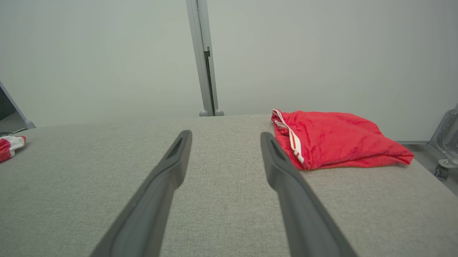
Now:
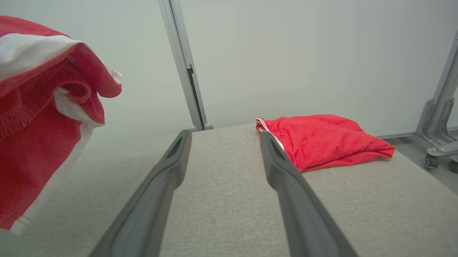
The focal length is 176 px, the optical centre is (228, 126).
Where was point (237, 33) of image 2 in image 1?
[260, 18]
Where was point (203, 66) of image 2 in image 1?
[221, 50]
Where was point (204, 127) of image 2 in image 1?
[214, 113]
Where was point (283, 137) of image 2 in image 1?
[300, 131]
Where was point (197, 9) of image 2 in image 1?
out of view
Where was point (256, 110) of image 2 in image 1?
[269, 100]
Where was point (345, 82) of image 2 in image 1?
[366, 82]
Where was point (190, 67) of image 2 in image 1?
[207, 49]
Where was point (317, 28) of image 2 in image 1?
[346, 20]
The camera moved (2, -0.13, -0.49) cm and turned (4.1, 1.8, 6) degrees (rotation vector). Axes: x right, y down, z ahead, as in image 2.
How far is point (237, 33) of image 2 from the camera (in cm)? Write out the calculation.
Same point in image 1: (260, 18)
Lens distortion: small
With the camera's turn undone = (260, 18) rotated by (-4.1, -1.8, -6) degrees = (243, 33)
Shift in x = 243 − 237 = 6 px, too small to triangulate
Estimated depth ≈ 61.0 cm
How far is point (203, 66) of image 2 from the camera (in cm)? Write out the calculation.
Same point in image 1: (221, 50)
Lens distortion: small
With the camera's turn undone = (221, 50) rotated by (-4.1, -1.8, -6) degrees = (209, 66)
Shift in x = 209 − 203 = 6 px, too small to triangulate
Estimated depth ≈ 66.4 cm
